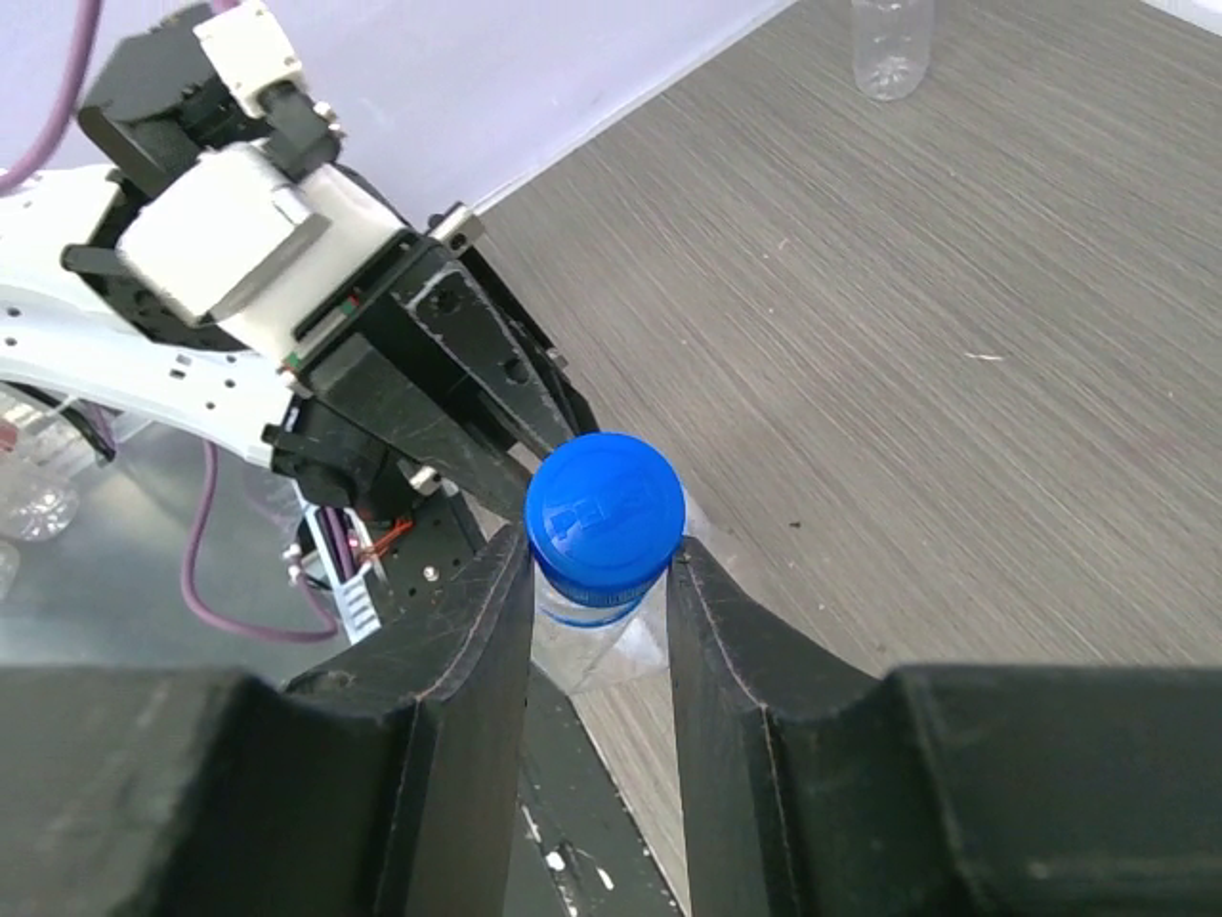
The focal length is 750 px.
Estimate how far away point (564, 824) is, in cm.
46.8
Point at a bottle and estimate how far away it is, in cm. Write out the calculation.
Position in the image: (892, 46)
Endpoints: (854, 50), (930, 50)
Span in the image = 930 - 854 = 76 px
Actual span: about 6.1 cm
Distance = focal length * actual span / span in the image = 750 * 6.1 / 76 = 60.2 cm
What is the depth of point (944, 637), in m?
0.453
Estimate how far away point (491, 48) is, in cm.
70.1
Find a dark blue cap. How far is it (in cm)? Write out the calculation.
Position in the image: (604, 497)
Endpoints: (546, 574), (663, 457)
Span in the image = sqrt((663 - 546)^2 + (574 - 457)^2) = 165 px
Actual span: about 3.0 cm
Distance = focal length * actual span / span in the image = 750 * 3.0 / 165 = 13.6 cm
